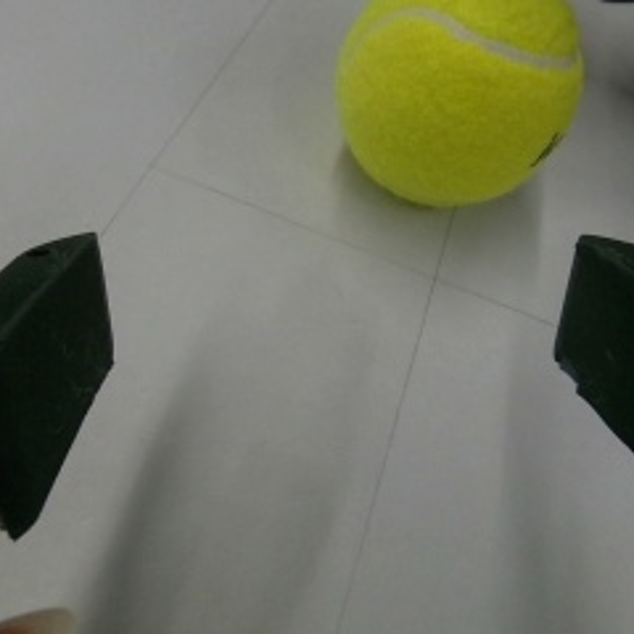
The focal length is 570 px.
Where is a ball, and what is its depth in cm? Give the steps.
Location: (460, 93)
Opposite edges: (339, 104), (577, 104)
Span in the image = 577 - 339 = 238 px
Actual span ≈ 6.0 cm
Distance from the camera = focal length * actual span / span in the image = 570 * 6.0 / 238 = 14.4 cm
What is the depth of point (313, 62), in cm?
21.5
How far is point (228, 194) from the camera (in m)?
0.174
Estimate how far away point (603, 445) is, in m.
0.151
